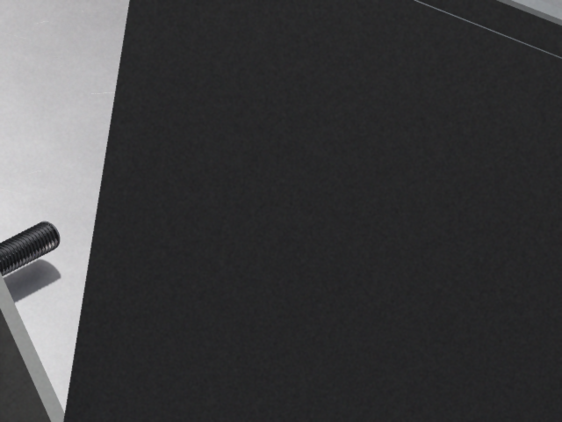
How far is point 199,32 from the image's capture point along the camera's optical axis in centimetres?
68.9

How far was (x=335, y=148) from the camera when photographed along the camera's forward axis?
68.0 cm

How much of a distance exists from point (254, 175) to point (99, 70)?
838mm

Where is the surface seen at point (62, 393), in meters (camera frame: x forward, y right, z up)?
(1.228, -0.103, -0.086)

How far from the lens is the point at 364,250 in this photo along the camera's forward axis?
0.687 m

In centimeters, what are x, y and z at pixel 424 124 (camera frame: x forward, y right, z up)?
(66.4, 3.7, 2.2)

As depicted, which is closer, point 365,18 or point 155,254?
point 365,18

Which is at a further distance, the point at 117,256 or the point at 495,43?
the point at 117,256

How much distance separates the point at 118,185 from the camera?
721 millimetres

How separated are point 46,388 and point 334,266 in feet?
1.122

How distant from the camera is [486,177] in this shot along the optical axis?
2.165 ft

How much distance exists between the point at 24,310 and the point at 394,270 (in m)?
0.622

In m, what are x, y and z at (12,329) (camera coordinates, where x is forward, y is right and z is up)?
(1.047, -0.108, -0.048)

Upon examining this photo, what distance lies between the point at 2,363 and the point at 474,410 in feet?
1.331

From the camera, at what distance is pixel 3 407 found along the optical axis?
105.7cm

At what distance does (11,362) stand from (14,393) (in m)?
0.012

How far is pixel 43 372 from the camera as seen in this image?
1024 mm

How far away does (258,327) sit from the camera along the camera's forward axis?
714 millimetres

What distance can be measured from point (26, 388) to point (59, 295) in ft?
0.915

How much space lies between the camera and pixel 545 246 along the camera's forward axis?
65.8cm

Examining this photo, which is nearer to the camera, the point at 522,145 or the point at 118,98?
the point at 522,145
